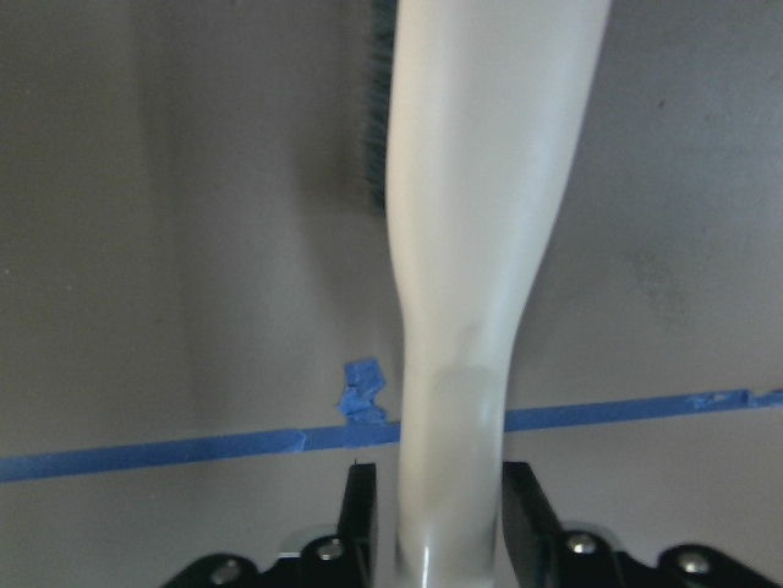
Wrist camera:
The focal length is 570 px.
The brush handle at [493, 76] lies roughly 4.5 inches from the fingertips.
